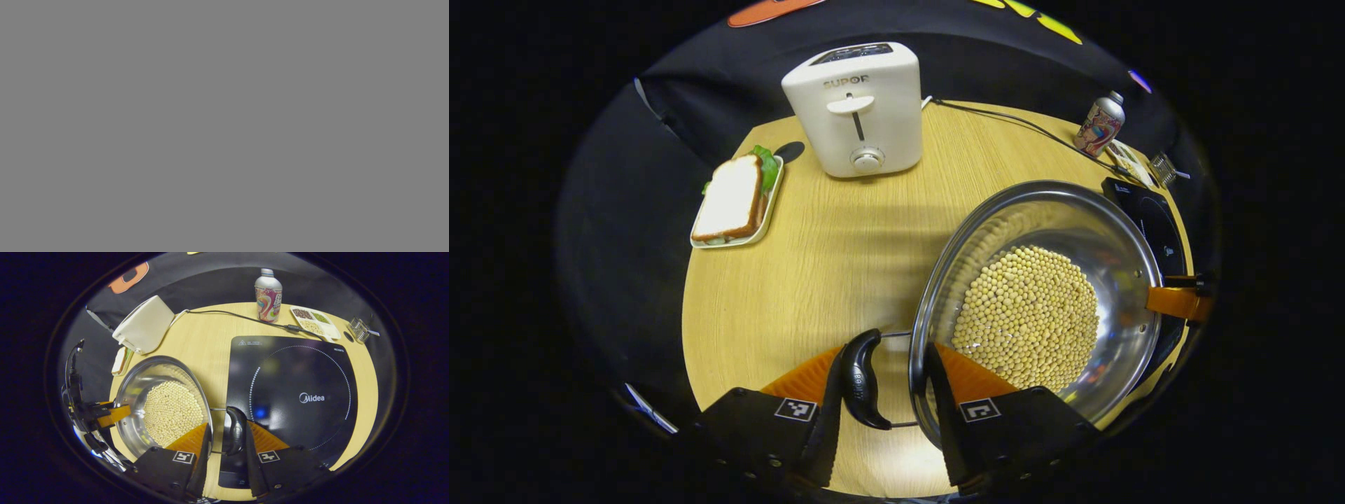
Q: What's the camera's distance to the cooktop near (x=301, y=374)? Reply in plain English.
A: Depth: 15.9 centimeters.
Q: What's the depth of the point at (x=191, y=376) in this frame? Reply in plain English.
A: It's about 16.0 centimeters away.
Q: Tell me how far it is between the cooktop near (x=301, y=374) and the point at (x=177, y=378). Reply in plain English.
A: It's about 23.2 centimeters.
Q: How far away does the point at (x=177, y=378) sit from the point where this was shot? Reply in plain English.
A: It's 21.7 centimeters away.
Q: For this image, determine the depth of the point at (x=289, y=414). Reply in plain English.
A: 14.4 centimeters.
